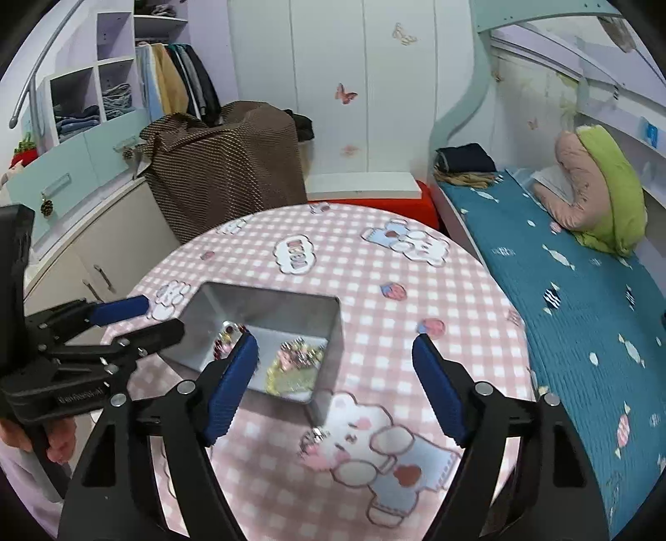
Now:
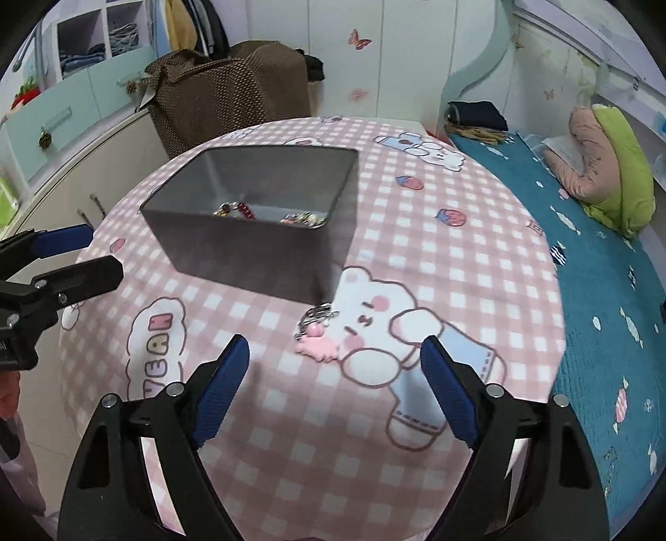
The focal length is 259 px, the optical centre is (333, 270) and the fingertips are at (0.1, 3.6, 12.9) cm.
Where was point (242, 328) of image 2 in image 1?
[256, 446]
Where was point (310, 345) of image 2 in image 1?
[309, 462]
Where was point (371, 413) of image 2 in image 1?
[355, 504]
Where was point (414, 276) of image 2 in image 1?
[392, 397]
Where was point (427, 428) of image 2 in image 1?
[398, 512]
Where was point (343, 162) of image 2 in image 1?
[329, 308]
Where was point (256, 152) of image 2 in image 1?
[249, 291]
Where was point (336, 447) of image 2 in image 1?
[331, 525]
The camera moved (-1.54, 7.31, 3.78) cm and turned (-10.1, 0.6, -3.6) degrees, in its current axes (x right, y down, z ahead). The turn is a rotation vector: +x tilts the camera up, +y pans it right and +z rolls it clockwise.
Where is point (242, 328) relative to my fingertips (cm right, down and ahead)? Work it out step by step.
Same point in image 1: (256, 446)
Lens distortion: too large to triangulate
Depth ~ 16.0 cm
Right of the camera ~ -6.0 cm
Down from the camera ~ 3.9 cm
Offset = (right, down, depth) - fingertips = (-6.0, 3.9, 16.0) - (0.1, 3.6, 12.9) = (-6.1, 0.3, 3.1) cm
If I closed now, would that point be between the fingertips? no
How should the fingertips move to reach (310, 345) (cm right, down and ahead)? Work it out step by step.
Same point in image 1: (309, 462)
Lens distortion: too large to triangulate
Depth ~ 15.0 cm
Right of the camera ~ -1.4 cm
Down from the camera ~ 4.5 cm
Offset = (right, down, depth) - fingertips = (-1.4, 4.5, 15.0) - (0.1, 3.6, 12.9) = (-1.5, 0.9, 2.1) cm
If I closed now, would that point be between the fingertips? no
